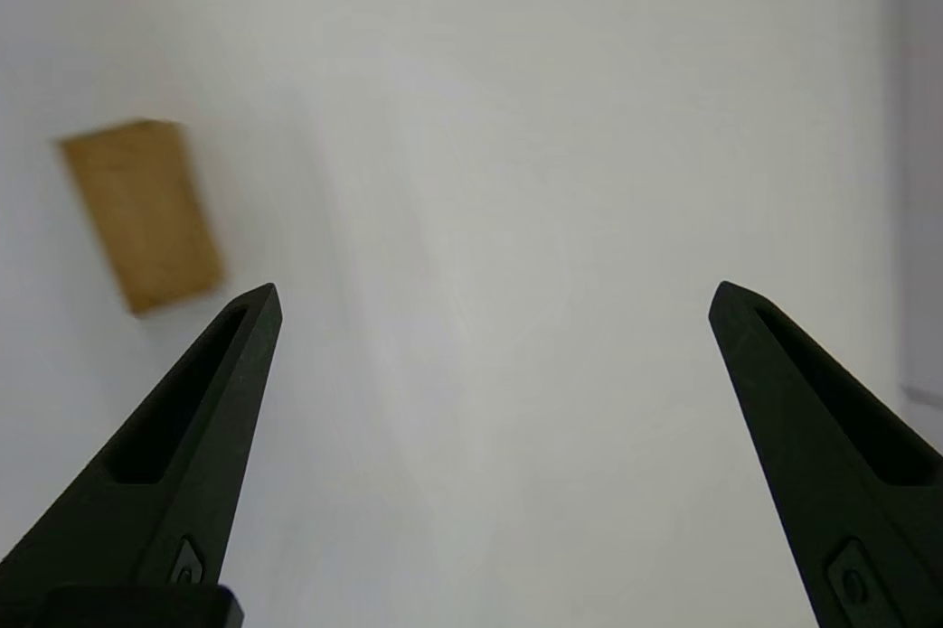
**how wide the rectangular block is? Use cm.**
2.9 centimetres

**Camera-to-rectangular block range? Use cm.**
16.4 centimetres

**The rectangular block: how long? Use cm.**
5.1 centimetres

